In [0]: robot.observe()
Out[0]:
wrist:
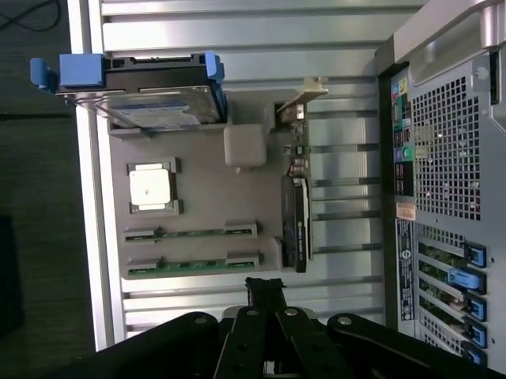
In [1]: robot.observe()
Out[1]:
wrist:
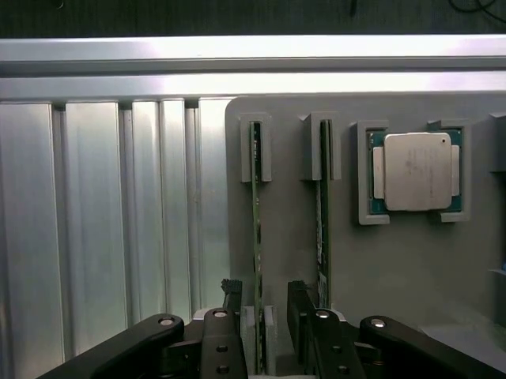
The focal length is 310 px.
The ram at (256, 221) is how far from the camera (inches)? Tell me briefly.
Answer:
6.3 inches from the camera.
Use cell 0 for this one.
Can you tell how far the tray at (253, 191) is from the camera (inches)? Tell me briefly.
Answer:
14.0 inches or so.
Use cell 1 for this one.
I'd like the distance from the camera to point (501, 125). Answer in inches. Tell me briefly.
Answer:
The camera is 7.1 inches from point (501, 125).
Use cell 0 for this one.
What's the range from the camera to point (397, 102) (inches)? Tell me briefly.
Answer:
Point (397, 102) sits about 13.1 inches away.
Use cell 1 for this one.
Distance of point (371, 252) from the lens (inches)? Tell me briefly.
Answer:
Somewhere near 7.3 inches.
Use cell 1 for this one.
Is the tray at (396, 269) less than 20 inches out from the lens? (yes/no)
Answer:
Yes
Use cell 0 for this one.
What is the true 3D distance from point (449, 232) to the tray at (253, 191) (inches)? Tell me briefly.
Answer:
roughly 7.7 inches
